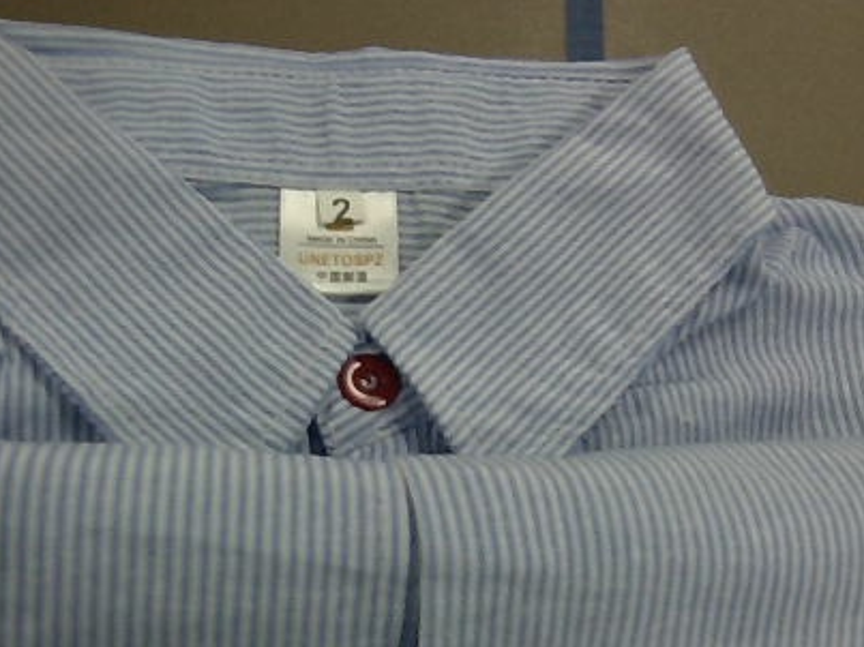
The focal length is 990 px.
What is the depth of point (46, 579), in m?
0.146
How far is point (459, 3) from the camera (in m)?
0.239
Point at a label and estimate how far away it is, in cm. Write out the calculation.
Position in the image: (337, 232)
Opposite edges: (279, 243), (397, 243)
Size in pixels = 397 - 279 = 118 px
True size ~ 2.5 cm
Distance from the camera = focal length * true size / size in pixels = 990 * 2.5 / 118 = 21.0 cm
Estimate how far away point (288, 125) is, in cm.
21.9
